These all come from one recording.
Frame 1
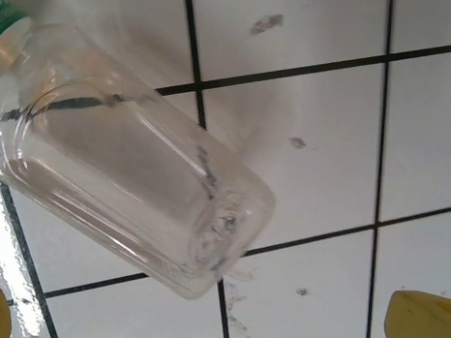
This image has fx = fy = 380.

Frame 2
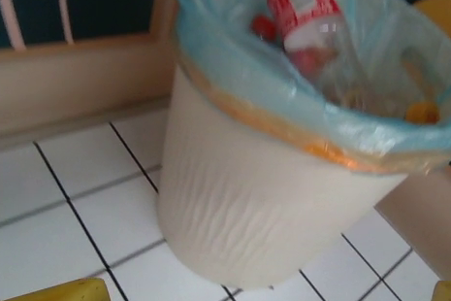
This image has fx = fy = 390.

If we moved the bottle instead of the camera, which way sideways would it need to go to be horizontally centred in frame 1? Right
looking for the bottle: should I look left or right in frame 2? Right
